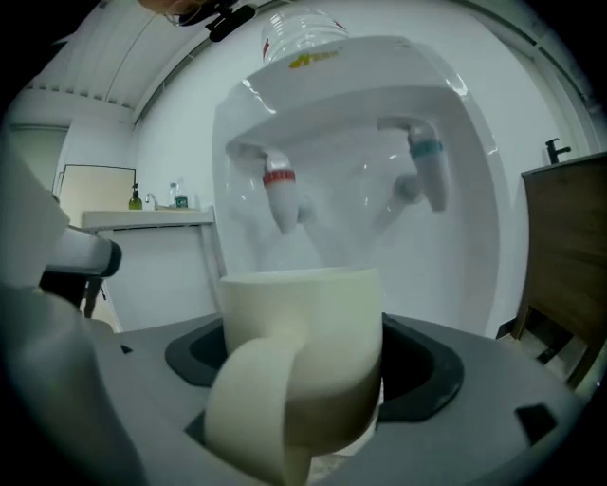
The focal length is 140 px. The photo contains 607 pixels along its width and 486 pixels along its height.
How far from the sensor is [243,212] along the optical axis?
20.47 inches

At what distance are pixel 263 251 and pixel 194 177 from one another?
1.838 ft

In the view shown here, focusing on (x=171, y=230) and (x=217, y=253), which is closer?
(x=171, y=230)

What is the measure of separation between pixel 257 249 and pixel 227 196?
261 mm

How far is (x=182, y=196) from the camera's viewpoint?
1.678 ft

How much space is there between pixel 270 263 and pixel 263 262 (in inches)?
1.32

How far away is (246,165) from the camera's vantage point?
0.498 meters

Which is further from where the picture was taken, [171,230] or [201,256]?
[201,256]

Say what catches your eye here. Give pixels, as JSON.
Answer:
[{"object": "blue tap", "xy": [427, 165]}, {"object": "cup", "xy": [301, 356]}, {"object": "red tap", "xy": [279, 194]}]

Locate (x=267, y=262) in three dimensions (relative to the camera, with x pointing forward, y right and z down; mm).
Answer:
(506, -133, 73)

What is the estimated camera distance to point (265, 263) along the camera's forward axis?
511 mm

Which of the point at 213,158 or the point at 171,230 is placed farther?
the point at 213,158

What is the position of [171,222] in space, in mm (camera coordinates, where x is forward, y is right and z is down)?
(391, -465, -69)

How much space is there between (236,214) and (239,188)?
0.335ft

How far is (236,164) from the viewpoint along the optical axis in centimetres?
51.4

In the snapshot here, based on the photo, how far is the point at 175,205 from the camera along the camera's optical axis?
489mm

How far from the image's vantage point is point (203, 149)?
1.859ft

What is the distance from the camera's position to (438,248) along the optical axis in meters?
0.314
